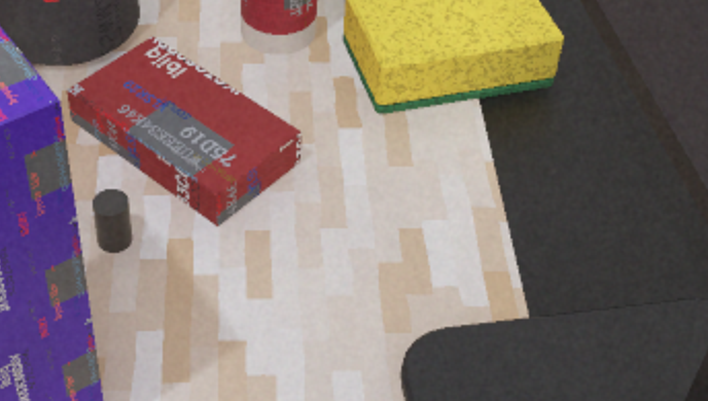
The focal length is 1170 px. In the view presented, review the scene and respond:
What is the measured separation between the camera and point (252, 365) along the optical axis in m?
0.532

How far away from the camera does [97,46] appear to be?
0.651 metres

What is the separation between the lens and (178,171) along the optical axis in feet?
1.903

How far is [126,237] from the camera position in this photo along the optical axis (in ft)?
1.856

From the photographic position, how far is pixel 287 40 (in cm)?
67.0

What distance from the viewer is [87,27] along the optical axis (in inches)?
25.11

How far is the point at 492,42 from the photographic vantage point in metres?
0.640

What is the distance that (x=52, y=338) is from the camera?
1.440ft
